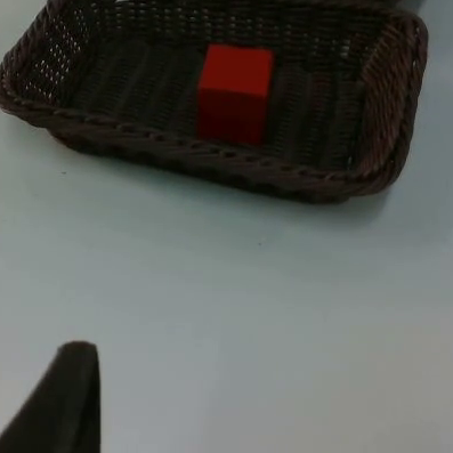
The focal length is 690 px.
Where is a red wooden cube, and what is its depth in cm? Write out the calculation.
Pixel: (235, 79)
Edges: (199, 89), (267, 98)
Size in pixels = √((267 - 199)² + (98 - 89)²) = 69 px
Actual size ≈ 4.8 cm
Distance = focal length × actual size / size in pixels = 690 × 4.8 / 69 = 48.0 cm
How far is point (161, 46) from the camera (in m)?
0.601
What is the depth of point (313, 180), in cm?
43.3
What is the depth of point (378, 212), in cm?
48.6
